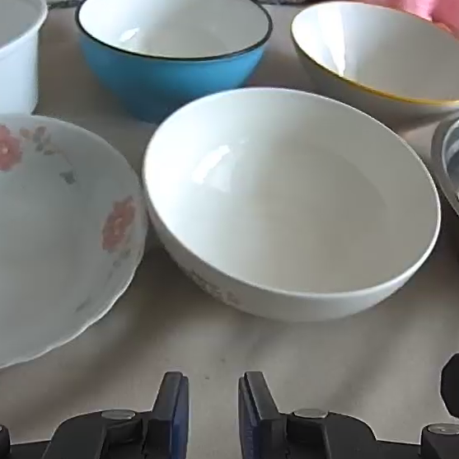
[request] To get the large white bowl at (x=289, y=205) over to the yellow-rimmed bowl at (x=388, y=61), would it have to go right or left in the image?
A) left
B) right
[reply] B
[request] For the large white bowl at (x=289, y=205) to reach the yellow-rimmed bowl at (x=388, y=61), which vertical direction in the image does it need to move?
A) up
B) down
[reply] A
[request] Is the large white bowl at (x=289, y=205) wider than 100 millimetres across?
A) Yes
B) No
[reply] A
